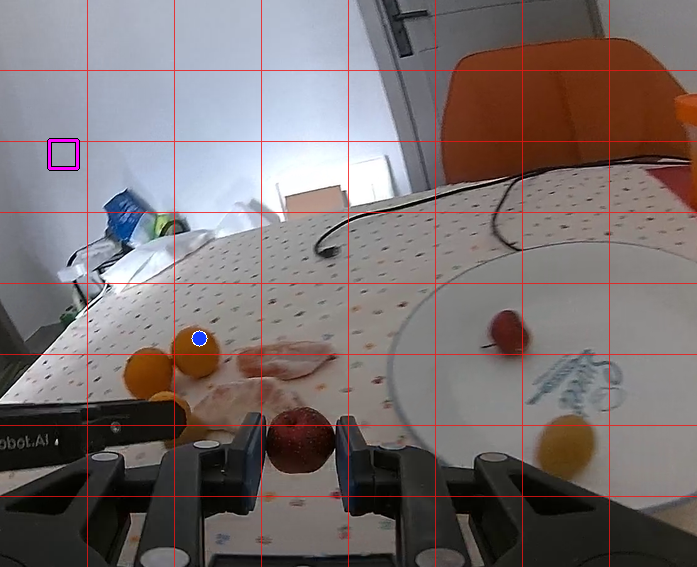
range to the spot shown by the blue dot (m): 0.33
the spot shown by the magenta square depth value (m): 1.91
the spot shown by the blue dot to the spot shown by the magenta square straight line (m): 2.13
